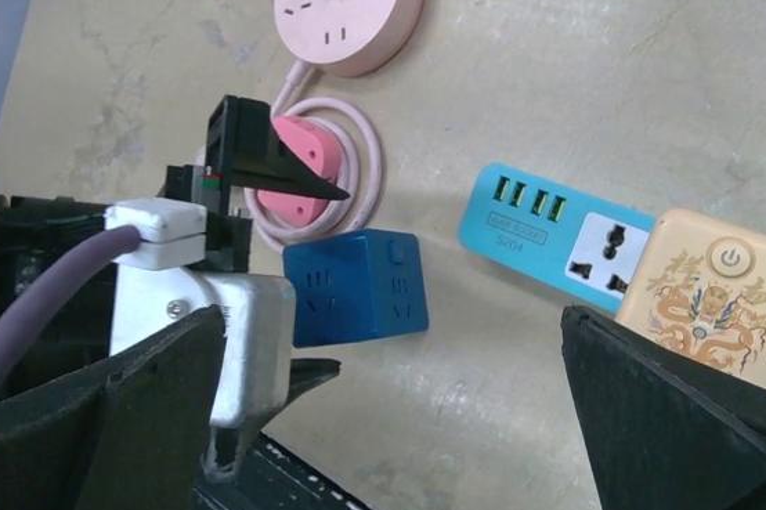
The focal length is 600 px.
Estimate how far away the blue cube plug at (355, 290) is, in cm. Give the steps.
Actual size ≈ 5.7 cm
Endpoints: (348, 233), (362, 340)
Apparent size = √((362 − 348)² + (340 − 233)²) = 108 px
Depth = focal length × actual size ÷ apparent size = 600 × 5.7 ÷ 108 = 31.7 cm
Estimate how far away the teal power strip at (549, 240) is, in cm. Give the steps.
Actual size ≈ 4.9 cm
Endpoints: (534, 279), (570, 188)
Apparent size = √((570 − 534)² + (279 − 188)²) = 98 px
Depth = focal length × actual size ÷ apparent size = 600 × 4.9 ÷ 98 = 30.0 cm
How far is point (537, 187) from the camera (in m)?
0.305
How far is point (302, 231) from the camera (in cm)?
39.3
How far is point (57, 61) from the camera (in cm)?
58.2
